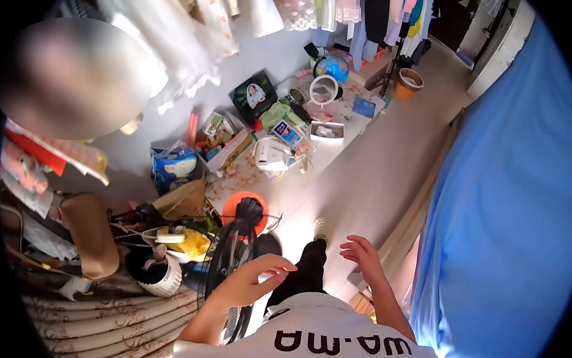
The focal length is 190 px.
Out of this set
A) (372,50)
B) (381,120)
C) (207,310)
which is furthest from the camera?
(381,120)

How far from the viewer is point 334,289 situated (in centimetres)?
107.7

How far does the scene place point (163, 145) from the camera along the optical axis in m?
0.72

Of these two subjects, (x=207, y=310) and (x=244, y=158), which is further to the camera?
(x=244, y=158)

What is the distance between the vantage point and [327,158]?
99.4 cm

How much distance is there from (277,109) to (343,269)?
3.505ft

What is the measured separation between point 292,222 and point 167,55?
1.11 meters

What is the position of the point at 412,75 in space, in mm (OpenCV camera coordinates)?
(1129, -958, 1291)

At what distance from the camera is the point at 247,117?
1.03 metres

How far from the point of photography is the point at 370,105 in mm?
1053

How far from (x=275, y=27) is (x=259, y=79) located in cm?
70.0

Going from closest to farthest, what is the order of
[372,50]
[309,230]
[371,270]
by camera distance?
[371,270]
[372,50]
[309,230]

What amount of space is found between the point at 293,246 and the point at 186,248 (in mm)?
688

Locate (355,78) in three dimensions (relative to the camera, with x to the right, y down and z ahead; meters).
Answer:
(0.481, -0.711, 1.171)

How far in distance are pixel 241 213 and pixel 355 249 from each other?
0.62 meters

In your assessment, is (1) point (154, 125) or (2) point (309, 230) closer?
(1) point (154, 125)

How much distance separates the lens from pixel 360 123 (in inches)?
41.13

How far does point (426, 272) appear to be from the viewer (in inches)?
17.17

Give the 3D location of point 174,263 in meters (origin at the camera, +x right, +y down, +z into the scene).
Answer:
(-0.456, 0.336, 0.633)

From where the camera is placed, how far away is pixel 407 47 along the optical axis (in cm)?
98.4

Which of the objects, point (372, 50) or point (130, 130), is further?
point (372, 50)

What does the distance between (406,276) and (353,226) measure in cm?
67.5

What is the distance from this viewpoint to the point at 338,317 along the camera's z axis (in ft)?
1.08
